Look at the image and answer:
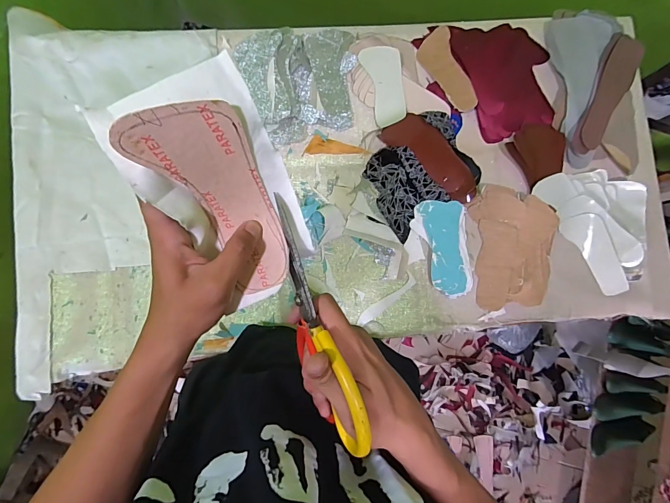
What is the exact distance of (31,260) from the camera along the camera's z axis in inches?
23.90

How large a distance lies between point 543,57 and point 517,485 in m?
1.489

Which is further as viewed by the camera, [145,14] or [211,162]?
[145,14]

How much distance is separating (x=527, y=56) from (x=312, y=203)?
0.515 meters

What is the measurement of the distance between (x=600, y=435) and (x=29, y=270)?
161.7 cm

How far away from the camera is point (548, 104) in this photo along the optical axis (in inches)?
27.69

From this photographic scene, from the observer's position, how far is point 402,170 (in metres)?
0.660

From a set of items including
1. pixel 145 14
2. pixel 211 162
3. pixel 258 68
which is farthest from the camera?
pixel 145 14

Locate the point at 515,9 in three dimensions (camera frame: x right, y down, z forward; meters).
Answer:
(0.531, -0.712, 1.046)

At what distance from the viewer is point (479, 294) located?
673 millimetres

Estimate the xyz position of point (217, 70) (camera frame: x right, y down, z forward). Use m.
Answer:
(-0.076, -0.117, 0.230)

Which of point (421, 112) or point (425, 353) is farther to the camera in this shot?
point (425, 353)

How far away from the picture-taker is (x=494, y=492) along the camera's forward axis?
4.539ft

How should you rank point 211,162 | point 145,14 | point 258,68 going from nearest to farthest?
point 211,162
point 258,68
point 145,14

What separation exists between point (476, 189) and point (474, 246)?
0.107 m

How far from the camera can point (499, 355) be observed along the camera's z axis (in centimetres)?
142.8

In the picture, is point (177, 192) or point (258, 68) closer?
point (177, 192)

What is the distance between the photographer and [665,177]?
41.97 inches

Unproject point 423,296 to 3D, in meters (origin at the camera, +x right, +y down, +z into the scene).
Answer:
(0.168, 0.084, 0.674)

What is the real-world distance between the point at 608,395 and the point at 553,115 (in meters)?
1.014

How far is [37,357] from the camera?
589 mm

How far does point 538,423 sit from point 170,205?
1624 millimetres

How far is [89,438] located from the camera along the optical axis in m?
0.273
